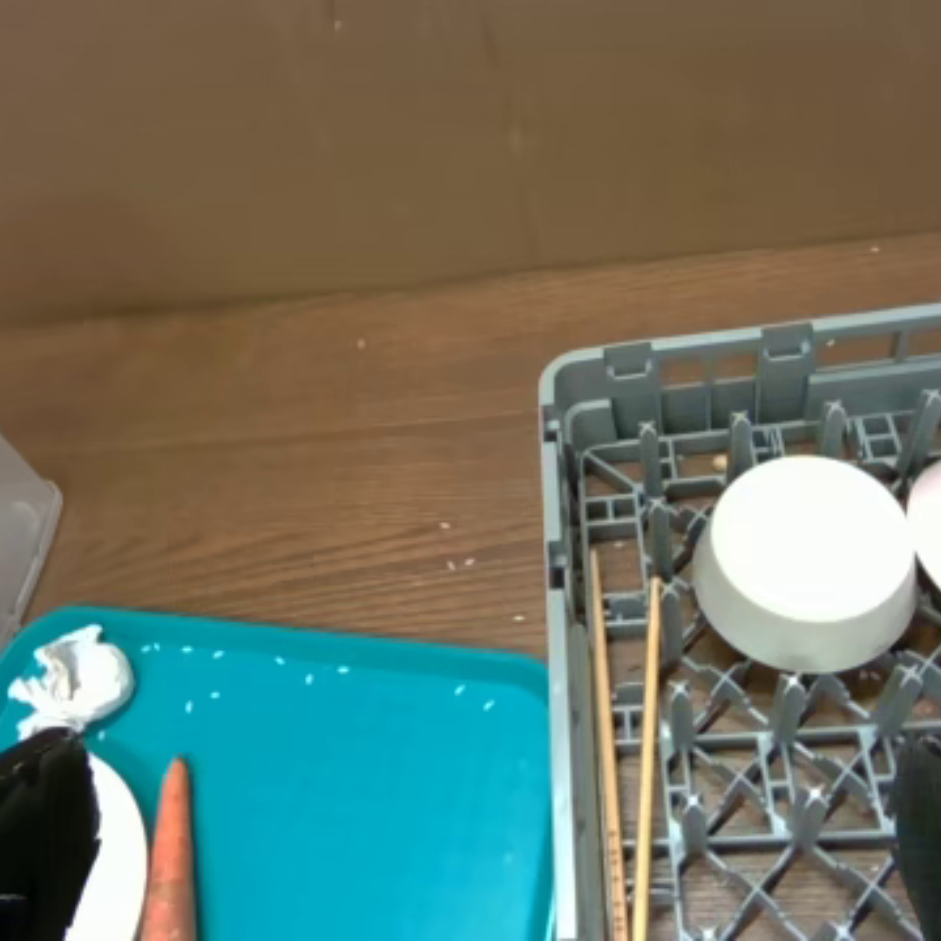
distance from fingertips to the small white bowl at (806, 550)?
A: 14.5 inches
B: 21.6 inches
A
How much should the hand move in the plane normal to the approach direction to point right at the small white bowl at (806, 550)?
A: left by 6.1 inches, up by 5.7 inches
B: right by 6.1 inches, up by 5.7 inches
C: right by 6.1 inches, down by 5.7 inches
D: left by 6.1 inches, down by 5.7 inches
C
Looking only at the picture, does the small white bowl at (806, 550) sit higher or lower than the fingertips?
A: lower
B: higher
B
